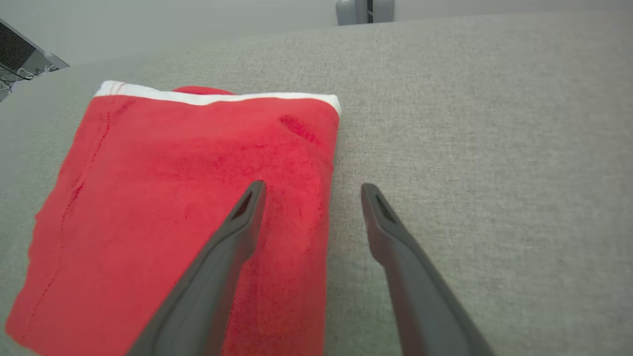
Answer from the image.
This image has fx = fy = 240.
Weighing the surface at 543,129 against the surface at 522,327 for camera distance, the nearer is the surface at 522,327.
Measured from the camera, the surface at 221,69 is 9.5 inches away.
As the crow flies, the surface at 543,129 to the surface at 221,69 is 10.3 inches.
Between the surface at 526,298 and the surface at 155,66, the greater distance from the camera belongs to the surface at 155,66.
The surface at 72,100 lies at roughly 11.4 inches from the camera.
The camera is separated from the surface at 332,311 by 4.6 inches.
